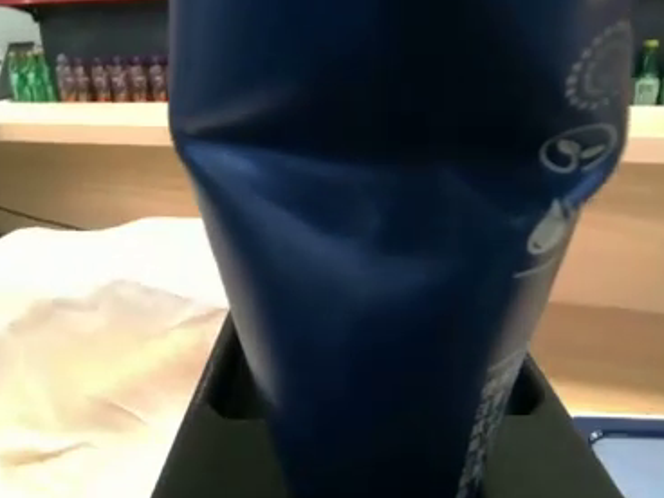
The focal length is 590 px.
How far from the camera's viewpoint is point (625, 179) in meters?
0.493

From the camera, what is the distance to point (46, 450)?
0.365 meters

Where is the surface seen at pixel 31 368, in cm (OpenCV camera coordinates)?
(-19.5, 7.8, 37.3)

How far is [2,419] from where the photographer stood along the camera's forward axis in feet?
1.163

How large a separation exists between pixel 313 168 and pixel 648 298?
1.840ft

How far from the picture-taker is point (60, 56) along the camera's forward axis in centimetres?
231.1

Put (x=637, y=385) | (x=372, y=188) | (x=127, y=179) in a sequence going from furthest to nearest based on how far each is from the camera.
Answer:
(x=127, y=179) → (x=637, y=385) → (x=372, y=188)

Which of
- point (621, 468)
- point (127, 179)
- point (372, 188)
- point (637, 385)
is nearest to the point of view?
point (372, 188)

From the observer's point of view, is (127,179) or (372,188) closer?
(372,188)

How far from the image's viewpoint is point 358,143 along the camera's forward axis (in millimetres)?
47

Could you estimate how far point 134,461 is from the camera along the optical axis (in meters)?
0.366

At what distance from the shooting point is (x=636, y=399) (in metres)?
0.418

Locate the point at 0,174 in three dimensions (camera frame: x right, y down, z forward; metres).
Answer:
(-0.385, -0.087, 0.671)

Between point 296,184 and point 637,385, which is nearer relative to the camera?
point 296,184

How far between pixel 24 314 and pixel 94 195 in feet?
1.027

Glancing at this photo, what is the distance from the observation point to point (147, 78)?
2.026 meters

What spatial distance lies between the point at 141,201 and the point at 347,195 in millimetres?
623

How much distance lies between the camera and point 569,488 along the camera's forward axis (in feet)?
0.232

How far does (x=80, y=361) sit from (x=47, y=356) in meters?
0.026

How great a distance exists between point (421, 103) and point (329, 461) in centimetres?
3.8

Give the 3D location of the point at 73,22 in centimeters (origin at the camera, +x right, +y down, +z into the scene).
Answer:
(-100.0, -87.5, 225.2)

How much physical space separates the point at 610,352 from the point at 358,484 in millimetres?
471
